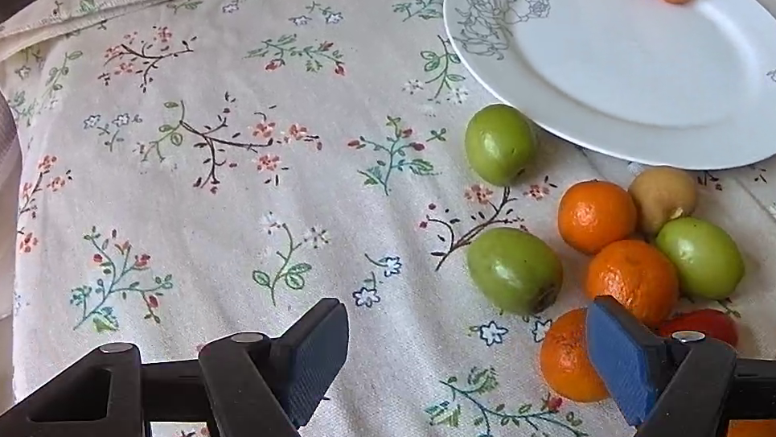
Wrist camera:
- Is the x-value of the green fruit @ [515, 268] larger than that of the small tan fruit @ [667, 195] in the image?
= no
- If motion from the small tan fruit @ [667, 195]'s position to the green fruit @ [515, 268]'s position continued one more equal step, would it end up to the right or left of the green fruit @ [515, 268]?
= left
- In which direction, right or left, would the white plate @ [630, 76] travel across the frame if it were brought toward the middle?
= left
